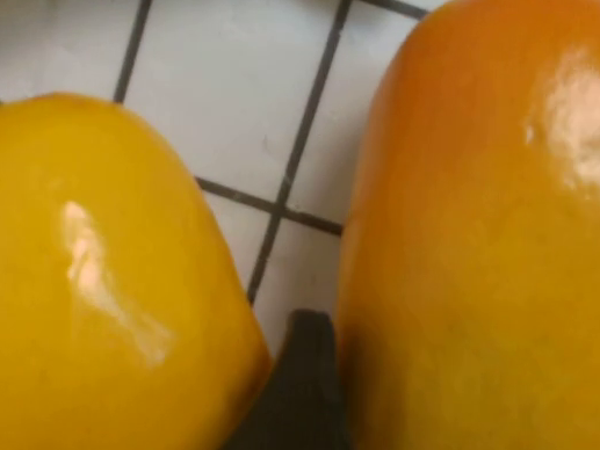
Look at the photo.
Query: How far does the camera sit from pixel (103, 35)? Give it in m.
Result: 0.151 m
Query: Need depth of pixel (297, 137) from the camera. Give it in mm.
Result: 154 mm
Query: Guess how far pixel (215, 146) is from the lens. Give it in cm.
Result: 15.4 cm
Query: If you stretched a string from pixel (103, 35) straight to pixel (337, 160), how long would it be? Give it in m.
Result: 0.058 m
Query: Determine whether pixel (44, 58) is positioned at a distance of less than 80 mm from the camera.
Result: no
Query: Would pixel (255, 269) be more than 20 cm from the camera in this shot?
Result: no
